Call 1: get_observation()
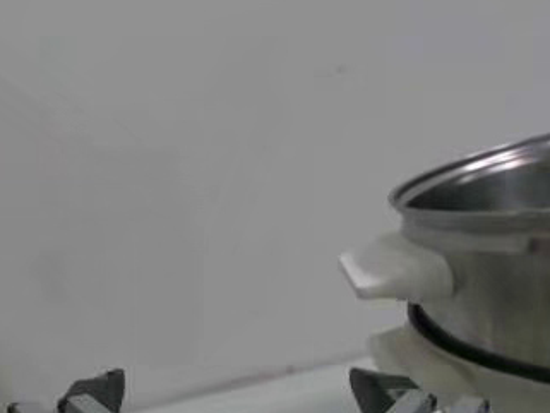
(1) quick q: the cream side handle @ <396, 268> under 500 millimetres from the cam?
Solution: yes
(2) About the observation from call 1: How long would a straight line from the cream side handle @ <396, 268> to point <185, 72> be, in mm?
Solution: 411 millimetres
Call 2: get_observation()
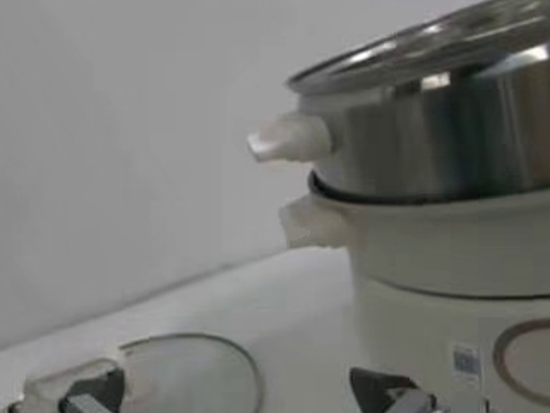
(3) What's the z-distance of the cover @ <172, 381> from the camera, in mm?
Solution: 488 millimetres
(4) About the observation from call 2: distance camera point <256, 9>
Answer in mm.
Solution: 672 millimetres
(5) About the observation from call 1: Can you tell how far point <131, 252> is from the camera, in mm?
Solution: 635 millimetres
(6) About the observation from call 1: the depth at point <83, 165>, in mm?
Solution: 623 millimetres
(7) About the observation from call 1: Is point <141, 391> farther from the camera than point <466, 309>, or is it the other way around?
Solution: point <141, 391>
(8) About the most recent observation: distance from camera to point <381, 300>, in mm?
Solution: 354 millimetres
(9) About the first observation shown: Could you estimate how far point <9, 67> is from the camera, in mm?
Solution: 607 millimetres
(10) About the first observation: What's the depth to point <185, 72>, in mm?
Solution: 623 millimetres
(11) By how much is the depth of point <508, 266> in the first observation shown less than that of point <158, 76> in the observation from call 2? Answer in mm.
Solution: 421 millimetres
